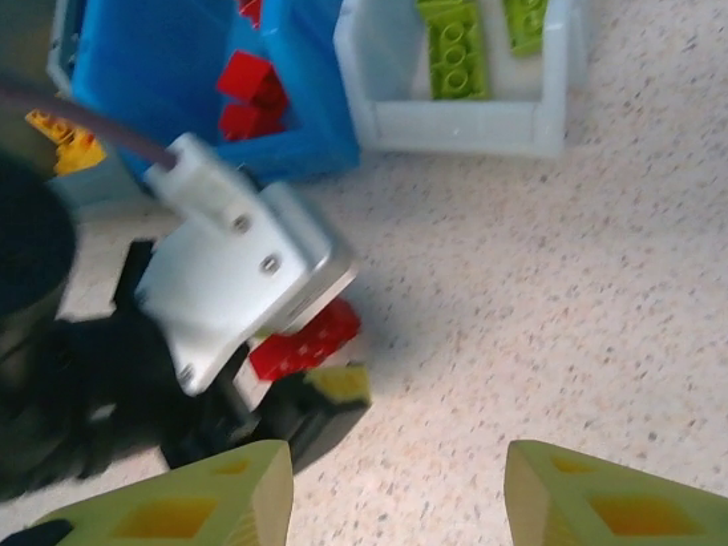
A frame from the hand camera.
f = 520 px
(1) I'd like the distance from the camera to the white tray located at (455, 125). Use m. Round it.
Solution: 0.28 meters
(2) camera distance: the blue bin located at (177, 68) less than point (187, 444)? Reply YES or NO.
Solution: NO
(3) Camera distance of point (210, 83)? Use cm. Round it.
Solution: 40 centimeters
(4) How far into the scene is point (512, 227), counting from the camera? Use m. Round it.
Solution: 0.29 meters
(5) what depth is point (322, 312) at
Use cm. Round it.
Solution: 30 centimeters
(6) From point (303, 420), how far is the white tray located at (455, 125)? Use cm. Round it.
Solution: 17 centimeters
